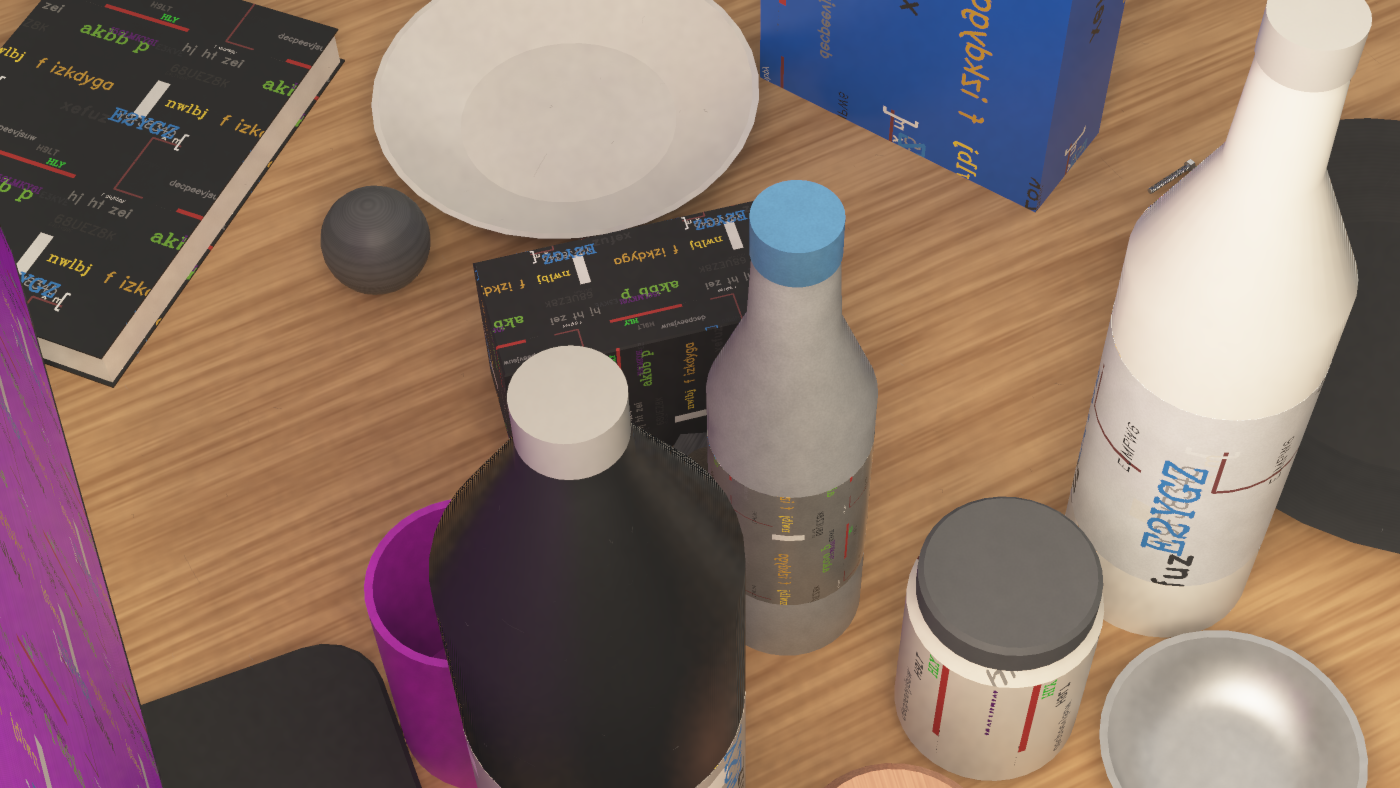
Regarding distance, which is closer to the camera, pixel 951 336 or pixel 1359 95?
pixel 951 336

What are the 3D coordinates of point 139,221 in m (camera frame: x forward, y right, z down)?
(0.933, -0.250, -0.077)

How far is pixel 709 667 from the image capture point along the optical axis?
22.63 inches

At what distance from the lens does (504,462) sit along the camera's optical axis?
0.543m

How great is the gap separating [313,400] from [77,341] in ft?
0.338

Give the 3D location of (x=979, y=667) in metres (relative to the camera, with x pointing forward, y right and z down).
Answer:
(0.726, 0.097, 0.095)

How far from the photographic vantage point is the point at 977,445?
882 mm

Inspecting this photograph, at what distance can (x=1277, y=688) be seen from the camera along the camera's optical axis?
79.9 centimetres

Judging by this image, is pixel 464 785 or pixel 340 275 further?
pixel 340 275

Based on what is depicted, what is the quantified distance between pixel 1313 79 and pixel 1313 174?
4.4 cm

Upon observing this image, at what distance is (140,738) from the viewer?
662 mm

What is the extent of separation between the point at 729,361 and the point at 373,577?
0.485 ft

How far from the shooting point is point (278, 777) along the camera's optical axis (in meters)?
0.788

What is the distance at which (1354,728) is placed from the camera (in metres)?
0.775

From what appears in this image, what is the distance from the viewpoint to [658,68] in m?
1.006

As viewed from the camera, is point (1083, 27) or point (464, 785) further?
point (1083, 27)

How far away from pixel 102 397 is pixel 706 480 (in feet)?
1.358

